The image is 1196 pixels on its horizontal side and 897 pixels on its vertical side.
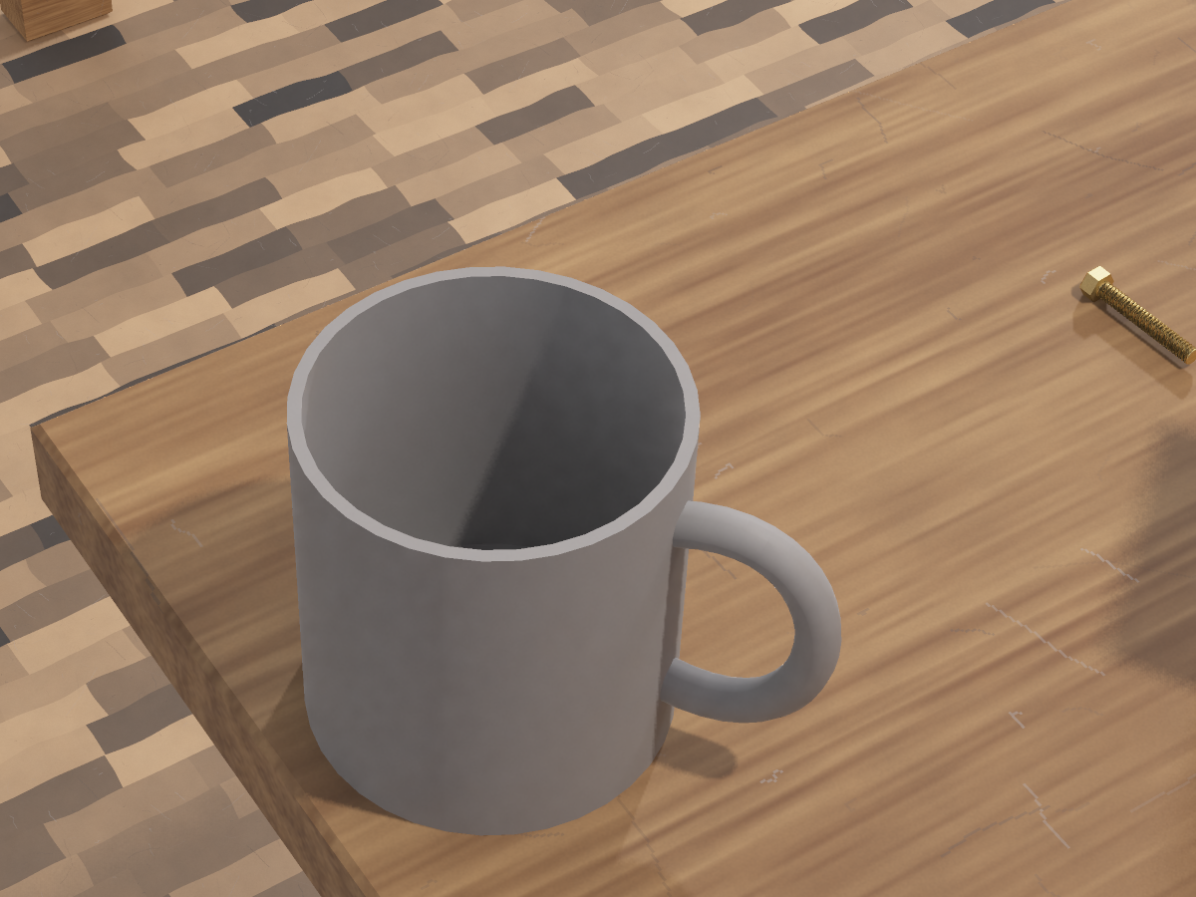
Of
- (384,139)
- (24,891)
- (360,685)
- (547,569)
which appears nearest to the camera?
(547,569)

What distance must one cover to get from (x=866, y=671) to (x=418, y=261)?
1.286 meters

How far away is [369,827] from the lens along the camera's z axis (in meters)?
0.618

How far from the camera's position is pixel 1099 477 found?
0.699 meters

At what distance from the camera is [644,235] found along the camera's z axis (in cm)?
75.5

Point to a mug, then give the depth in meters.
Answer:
(525, 634), 0.569 meters

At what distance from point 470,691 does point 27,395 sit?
128.1 cm

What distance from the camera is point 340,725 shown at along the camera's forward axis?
0.613m

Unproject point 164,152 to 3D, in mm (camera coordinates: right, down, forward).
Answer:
(-304, -208, 1982)

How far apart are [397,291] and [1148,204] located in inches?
10.13

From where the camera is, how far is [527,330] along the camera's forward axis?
2.033ft

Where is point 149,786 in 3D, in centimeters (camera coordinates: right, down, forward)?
(-25.5, 19.2, 160.2)

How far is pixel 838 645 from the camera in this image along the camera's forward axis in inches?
23.24

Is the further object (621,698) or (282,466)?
(282,466)

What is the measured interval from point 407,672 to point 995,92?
306 mm

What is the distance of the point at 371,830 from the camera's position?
617 mm

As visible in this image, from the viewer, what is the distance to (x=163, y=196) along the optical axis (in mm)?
1950

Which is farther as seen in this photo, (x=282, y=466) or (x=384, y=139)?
(x=384, y=139)
